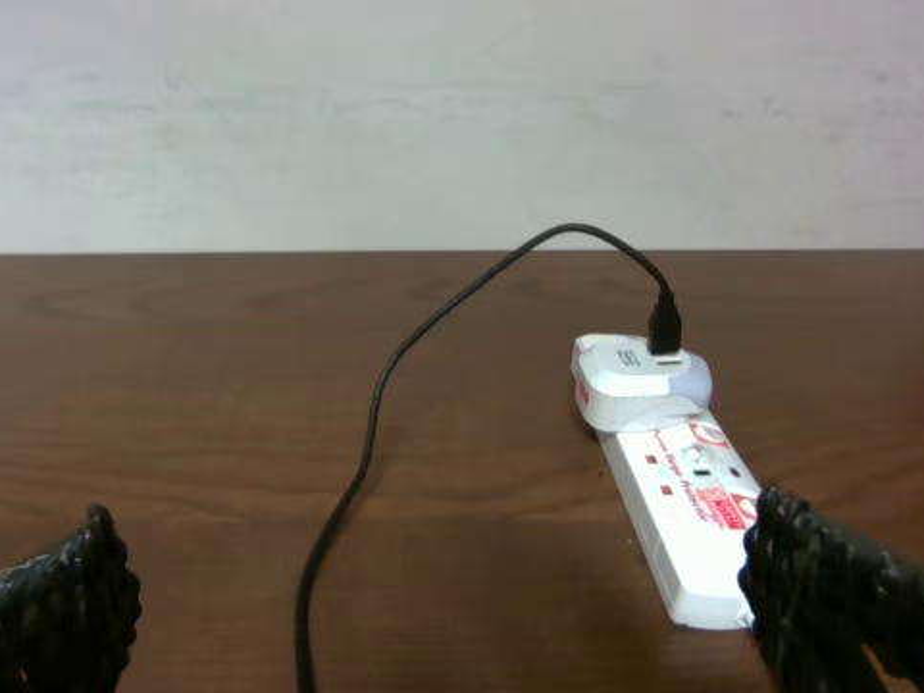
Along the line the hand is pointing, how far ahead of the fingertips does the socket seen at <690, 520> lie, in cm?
Around 15.9 centimeters to go.
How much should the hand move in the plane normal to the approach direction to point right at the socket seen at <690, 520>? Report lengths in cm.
The gripper should go 12.4 centimeters to the right and 12.4 centimeters down.
